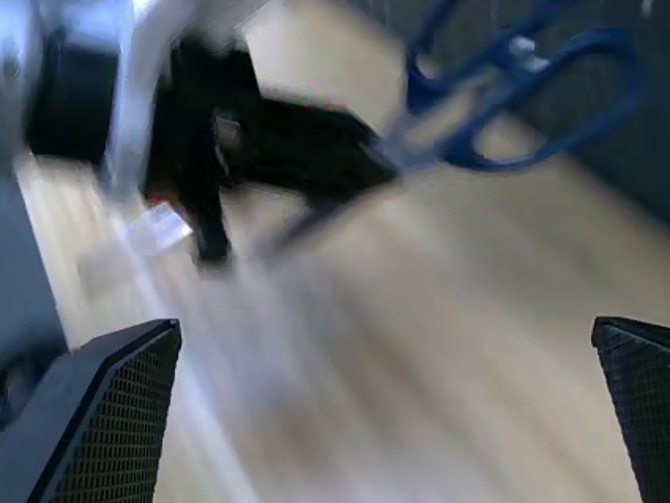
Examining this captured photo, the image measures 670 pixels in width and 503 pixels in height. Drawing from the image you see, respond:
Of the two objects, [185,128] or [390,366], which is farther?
[390,366]

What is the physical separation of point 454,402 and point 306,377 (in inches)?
2.98

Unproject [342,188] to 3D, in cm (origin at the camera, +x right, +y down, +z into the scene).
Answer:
(0.3, -2.6, 25.7)

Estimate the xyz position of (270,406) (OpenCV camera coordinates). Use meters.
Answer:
(-0.033, 0.078, 0.310)

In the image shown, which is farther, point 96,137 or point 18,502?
point 96,137

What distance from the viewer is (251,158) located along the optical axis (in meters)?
0.238

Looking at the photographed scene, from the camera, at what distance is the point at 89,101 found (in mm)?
214

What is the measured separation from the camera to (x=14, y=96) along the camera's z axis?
20.7cm

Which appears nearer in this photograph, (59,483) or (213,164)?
(59,483)

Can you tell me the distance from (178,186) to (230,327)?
13.3 cm

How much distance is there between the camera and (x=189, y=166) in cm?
23.0

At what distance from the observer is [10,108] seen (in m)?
0.208

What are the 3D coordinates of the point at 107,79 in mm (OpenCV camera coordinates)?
(-78, -59, 214)

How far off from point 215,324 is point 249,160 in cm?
14.1

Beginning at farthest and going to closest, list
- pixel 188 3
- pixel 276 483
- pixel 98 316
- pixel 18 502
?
pixel 98 316 > pixel 276 483 > pixel 188 3 > pixel 18 502

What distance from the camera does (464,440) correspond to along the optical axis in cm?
28.1

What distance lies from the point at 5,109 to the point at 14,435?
17.4cm

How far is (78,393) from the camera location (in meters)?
0.071

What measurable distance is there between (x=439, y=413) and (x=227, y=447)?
103 mm

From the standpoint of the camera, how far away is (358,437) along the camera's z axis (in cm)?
29.2

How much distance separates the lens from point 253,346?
337mm

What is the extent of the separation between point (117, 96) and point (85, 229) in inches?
9.73

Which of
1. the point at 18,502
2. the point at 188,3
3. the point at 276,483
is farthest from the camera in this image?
the point at 276,483
